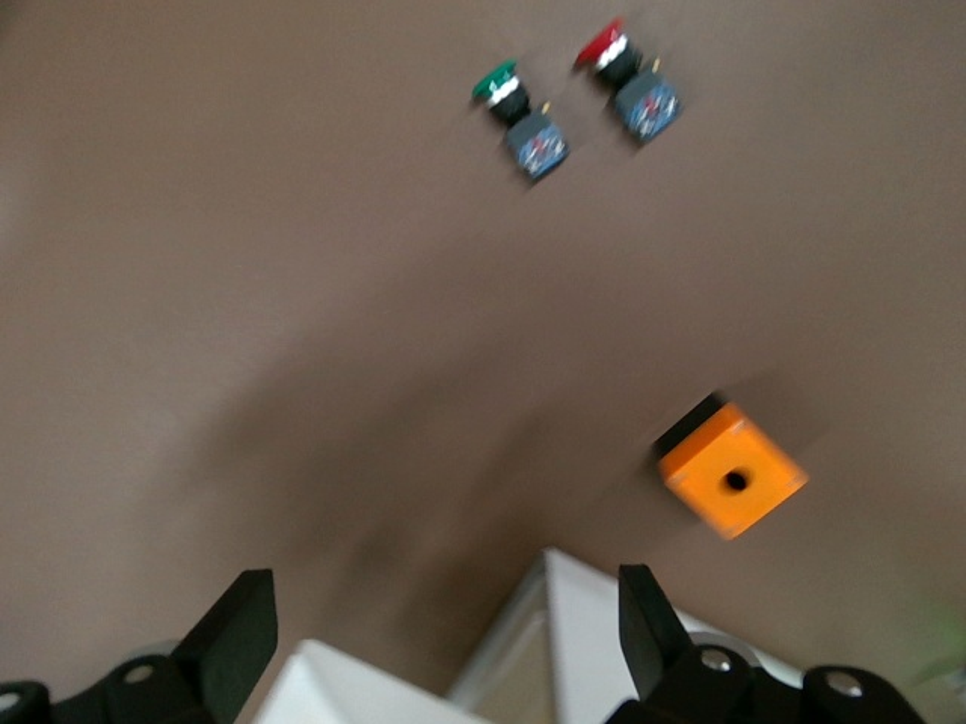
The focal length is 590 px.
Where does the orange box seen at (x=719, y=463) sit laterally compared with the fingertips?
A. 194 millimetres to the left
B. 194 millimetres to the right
B
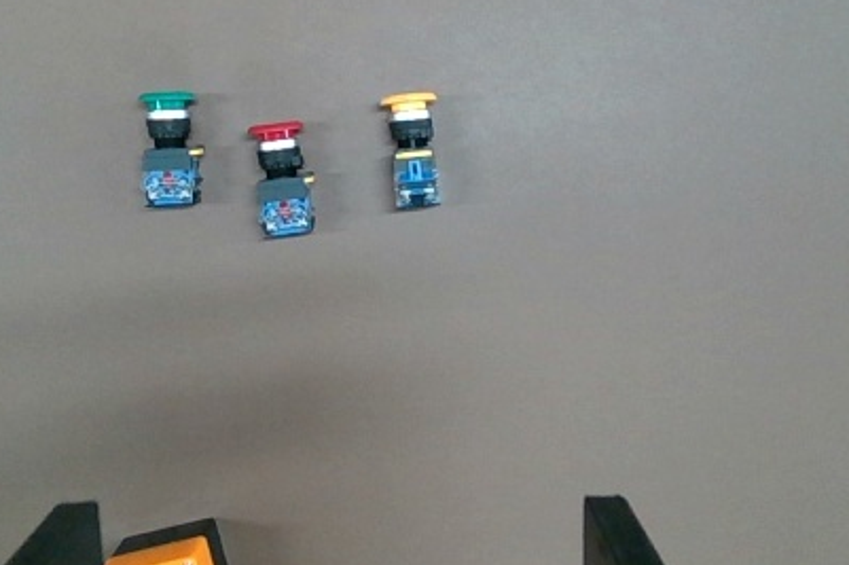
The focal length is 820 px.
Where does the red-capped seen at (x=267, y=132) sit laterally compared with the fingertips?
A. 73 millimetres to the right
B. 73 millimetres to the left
B
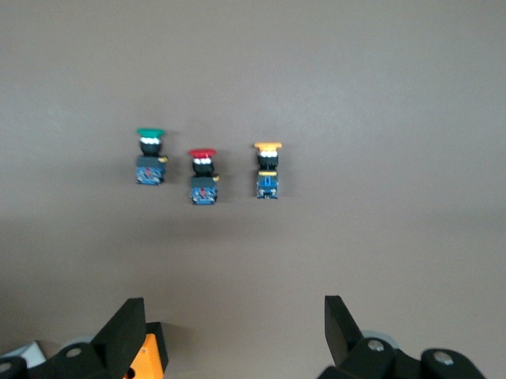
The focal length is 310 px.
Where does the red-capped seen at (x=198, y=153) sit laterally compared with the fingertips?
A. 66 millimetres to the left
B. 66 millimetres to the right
A
